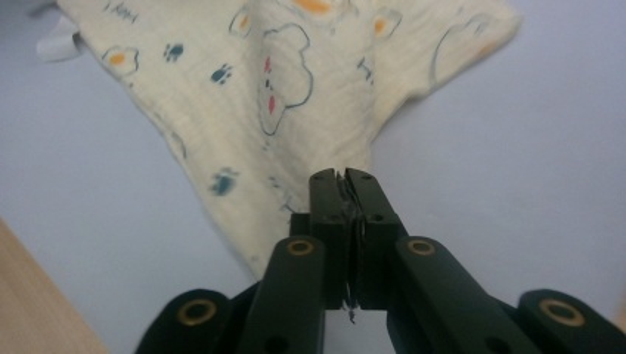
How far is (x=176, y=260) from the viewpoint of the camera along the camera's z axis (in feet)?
0.56

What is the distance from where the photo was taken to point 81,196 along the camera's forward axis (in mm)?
188

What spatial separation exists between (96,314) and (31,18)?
0.24 m

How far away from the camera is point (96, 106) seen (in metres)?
0.21

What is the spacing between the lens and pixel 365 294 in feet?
0.26

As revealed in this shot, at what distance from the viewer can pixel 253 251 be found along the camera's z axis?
0.16 meters

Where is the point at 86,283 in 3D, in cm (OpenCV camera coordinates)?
(-12.1, 5.7, 17.0)

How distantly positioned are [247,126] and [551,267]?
16.9 cm

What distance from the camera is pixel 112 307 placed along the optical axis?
165 millimetres

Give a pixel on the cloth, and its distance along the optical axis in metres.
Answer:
(288, 89), 0.163 metres

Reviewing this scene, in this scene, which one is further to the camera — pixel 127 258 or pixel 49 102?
pixel 49 102

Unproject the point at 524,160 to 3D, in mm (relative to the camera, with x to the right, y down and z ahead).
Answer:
(111, -9, 167)

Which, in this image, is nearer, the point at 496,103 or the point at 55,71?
the point at 496,103

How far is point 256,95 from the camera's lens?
0.19 metres

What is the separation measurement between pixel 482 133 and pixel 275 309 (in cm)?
16.3

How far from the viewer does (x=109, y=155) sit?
0.20 metres

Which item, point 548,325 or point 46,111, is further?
point 46,111

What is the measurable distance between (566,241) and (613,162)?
0.166ft
